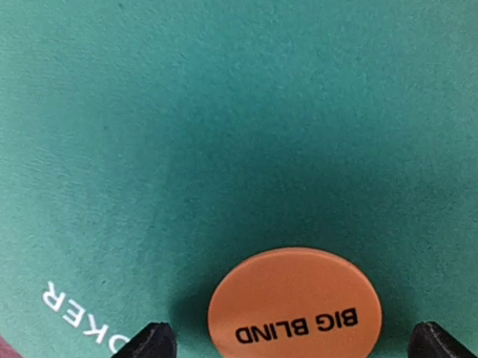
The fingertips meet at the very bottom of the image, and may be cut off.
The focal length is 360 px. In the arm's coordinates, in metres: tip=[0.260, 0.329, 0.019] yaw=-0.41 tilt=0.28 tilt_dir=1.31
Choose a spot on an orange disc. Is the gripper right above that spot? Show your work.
Orange disc: at (296, 312)
Where the gripper would land: (292, 347)
Gap right in the image ≈ 0.001 m
Gap up in the image ≈ 0.012 m
Image right, in the arm's axes = (cos(yaw), sin(yaw)) = (cos(-0.41), sin(-0.41)) = (0.917, -0.399)
Image up, in the arm's axes = (-sin(yaw), cos(yaw)) = (0.399, 0.917)
Move = gap right × image right + gap up × image up = 0.001 × (0.917, -0.399) + 0.012 × (0.399, 0.917) = (0.006, 0.011) m
Target = tip + move = (0.260, 0.329) + (0.006, 0.011) = (0.266, 0.340) m
Distance to move = √(0.006² + 0.011²) = 0.013 m
Lined up (within 0.02 m)? 0.013 < 0.02, so yes
